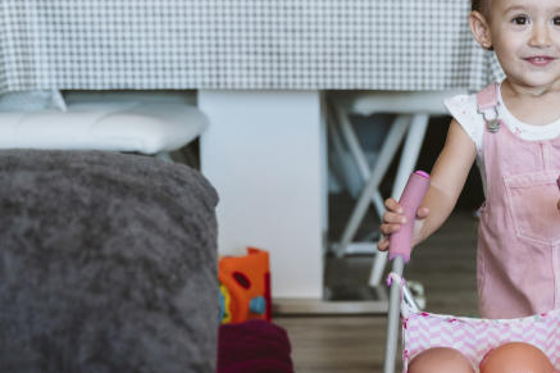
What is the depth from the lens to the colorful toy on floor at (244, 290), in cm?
281.2
